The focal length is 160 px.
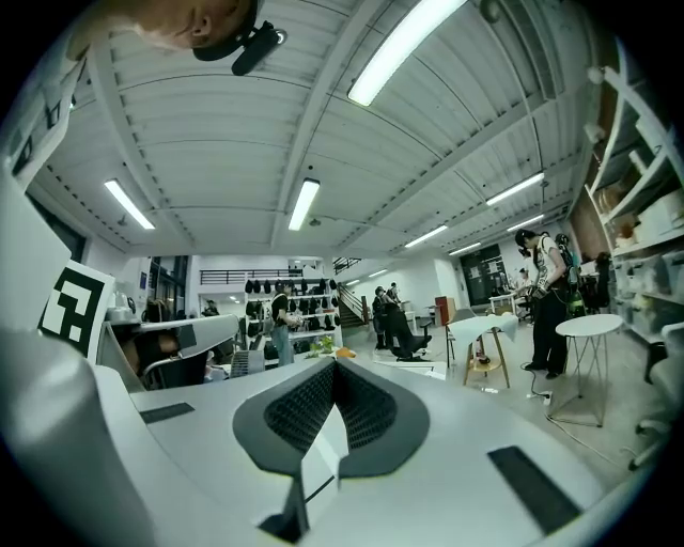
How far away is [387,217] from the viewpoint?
2973 mm

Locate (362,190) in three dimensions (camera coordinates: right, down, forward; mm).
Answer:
(423, -1449, 2449)

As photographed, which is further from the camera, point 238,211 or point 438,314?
point 438,314

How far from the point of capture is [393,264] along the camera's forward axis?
5.263 metres

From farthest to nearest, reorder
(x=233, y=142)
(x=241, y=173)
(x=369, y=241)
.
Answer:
(x=369, y=241) → (x=241, y=173) → (x=233, y=142)

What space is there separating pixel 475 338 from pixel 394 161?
227.5cm

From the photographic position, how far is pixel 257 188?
2.052 metres

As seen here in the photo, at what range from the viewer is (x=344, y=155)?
173.7cm

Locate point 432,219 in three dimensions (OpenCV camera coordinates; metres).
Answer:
(2.324, -1.445, 3.486)

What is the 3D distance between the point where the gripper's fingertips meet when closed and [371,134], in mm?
2206

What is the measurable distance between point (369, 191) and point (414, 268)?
3420 millimetres

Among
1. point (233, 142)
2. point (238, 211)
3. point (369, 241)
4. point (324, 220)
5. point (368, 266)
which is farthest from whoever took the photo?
point (368, 266)

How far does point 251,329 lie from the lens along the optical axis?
110.25 inches

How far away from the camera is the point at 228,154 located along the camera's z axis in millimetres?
1391

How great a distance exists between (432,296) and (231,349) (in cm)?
548.6

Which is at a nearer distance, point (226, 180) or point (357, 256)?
point (226, 180)

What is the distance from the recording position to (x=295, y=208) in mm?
2138

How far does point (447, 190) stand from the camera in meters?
2.437

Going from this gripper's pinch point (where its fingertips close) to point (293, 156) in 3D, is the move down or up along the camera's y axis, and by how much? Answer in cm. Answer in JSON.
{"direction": "up", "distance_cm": 137.4}

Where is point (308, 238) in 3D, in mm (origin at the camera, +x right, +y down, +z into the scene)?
(-717, -994, 3925)

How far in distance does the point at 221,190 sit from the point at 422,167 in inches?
117.08

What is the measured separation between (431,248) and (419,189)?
312.4 cm

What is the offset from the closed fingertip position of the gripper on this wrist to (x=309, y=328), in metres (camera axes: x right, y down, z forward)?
(-0.609, 1.060, 3.383)

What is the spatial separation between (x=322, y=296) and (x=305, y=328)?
2.674 feet

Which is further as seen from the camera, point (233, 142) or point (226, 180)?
point (226, 180)

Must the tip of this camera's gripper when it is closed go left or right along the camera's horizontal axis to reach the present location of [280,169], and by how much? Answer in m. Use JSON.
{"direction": "left", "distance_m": 0.728}

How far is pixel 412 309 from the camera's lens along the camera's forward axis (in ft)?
16.015
